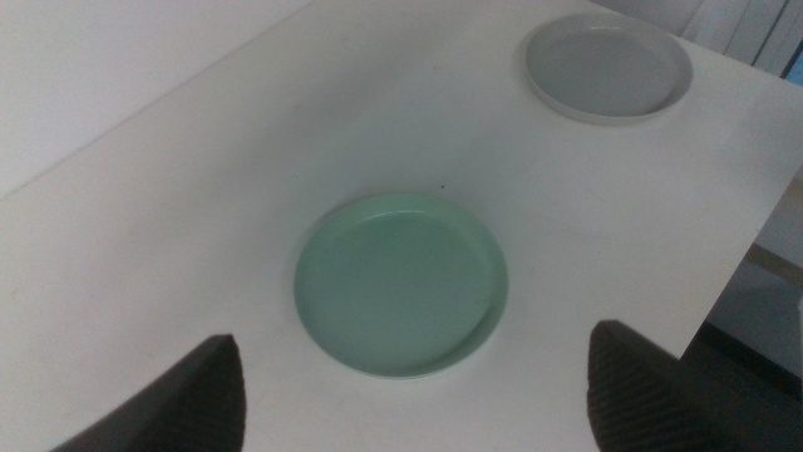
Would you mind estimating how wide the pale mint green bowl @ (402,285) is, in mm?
189mm
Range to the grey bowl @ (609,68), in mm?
675mm
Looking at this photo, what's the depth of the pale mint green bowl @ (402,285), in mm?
515mm
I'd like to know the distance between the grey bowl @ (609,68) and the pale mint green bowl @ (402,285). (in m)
0.379m
